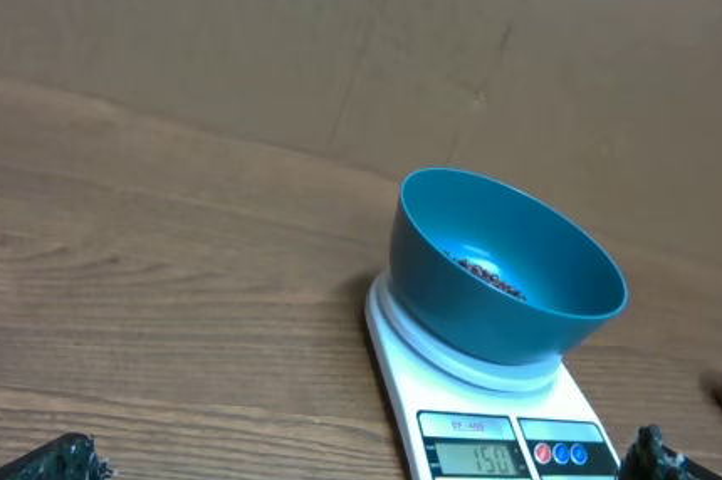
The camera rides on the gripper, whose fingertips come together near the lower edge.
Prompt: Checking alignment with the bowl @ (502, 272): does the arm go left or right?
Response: Right.

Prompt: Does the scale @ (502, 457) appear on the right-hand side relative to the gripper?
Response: Yes.

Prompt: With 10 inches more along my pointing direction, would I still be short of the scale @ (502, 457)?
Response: No.

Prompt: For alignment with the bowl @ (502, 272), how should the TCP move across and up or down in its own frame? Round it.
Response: 4 inches to the right, then 5 inches down.

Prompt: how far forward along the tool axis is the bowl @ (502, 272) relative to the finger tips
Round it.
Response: 13 inches.

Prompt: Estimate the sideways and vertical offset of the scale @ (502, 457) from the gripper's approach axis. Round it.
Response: 3 inches to the right, then 7 inches down.

